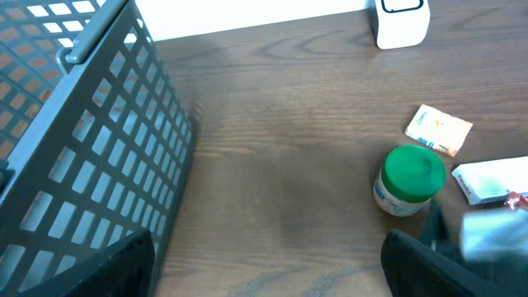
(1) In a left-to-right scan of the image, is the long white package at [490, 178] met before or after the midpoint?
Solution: after
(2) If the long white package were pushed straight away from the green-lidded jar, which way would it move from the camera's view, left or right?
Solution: right
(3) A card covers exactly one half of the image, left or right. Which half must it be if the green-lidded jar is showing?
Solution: left
